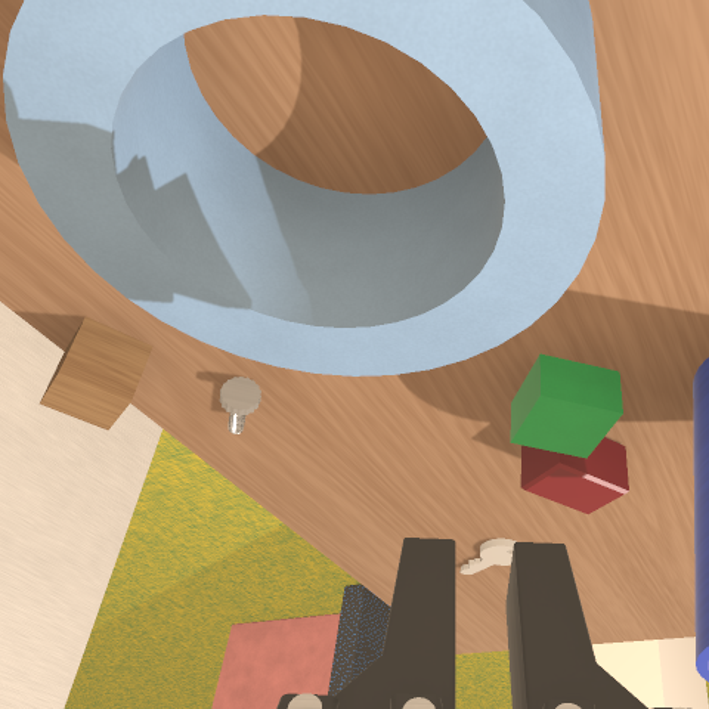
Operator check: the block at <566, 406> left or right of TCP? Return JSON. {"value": "right"}
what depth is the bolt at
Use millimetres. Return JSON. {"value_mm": 277}
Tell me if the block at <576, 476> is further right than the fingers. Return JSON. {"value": true}
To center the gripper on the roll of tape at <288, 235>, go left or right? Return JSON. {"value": "left"}
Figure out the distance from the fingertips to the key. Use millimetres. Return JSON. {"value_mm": 250}
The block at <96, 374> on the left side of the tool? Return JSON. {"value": true}
